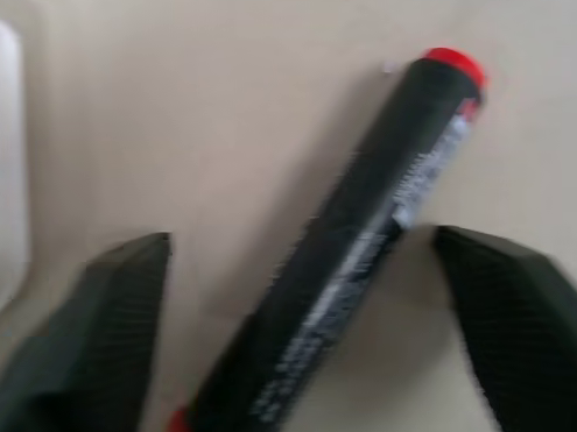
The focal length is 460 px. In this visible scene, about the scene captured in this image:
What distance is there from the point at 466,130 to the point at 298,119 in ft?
0.126

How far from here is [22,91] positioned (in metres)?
0.119

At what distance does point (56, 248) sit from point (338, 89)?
7.8cm

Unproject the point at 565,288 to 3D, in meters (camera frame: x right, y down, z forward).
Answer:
(0.041, 0.011, 0.071)

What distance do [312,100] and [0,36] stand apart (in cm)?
8.4

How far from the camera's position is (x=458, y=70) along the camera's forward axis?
9.9 cm

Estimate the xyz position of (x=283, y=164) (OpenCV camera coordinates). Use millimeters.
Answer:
(-1, -12, 110)

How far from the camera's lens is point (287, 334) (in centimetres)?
8.8

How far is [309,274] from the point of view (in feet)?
0.299

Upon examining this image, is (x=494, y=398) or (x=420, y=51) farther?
(x=420, y=51)

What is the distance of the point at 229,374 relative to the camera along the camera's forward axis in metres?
0.089

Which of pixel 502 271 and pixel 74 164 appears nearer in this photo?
pixel 502 271

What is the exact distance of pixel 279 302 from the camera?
0.091m

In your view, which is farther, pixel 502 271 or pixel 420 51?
pixel 420 51

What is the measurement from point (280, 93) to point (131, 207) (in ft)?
0.151

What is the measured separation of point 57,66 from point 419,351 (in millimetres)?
114

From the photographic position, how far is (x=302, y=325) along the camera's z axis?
0.290 feet

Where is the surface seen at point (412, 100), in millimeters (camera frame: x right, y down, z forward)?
(26, -25, 98)

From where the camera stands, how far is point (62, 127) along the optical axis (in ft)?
0.376

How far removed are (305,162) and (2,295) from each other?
0.076m

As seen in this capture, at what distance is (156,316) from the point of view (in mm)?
82
